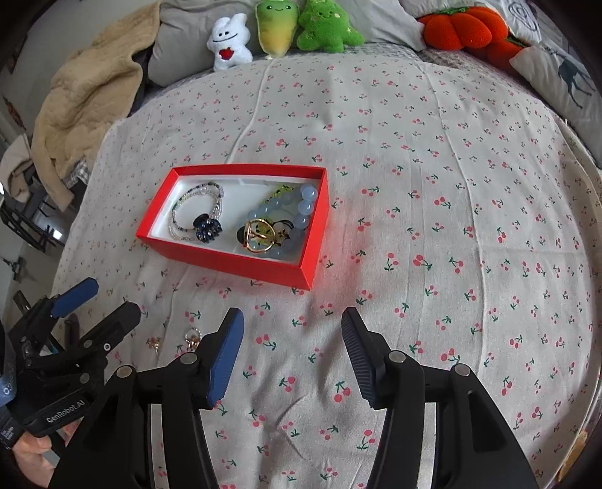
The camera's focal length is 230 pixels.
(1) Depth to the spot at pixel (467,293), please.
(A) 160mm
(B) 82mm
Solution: A
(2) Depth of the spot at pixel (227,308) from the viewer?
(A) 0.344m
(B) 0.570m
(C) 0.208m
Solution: C
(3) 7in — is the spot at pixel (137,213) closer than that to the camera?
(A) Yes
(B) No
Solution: B
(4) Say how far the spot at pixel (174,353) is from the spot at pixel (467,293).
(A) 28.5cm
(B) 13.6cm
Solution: A
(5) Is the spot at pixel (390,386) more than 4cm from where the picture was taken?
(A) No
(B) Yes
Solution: B
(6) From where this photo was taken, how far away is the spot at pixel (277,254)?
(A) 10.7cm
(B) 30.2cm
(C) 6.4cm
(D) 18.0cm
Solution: D
